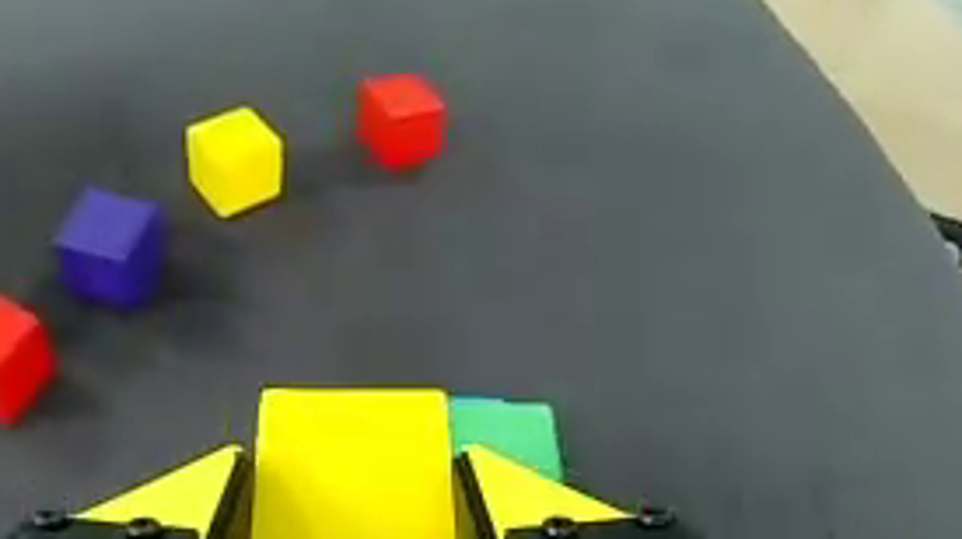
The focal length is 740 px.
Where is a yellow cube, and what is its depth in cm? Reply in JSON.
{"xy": [236, 159], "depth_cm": 29.9}
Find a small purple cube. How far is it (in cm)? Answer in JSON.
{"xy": [113, 232], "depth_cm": 25.9}
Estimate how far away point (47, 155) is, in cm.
32.9
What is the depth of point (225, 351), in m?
0.262
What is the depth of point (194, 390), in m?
0.248
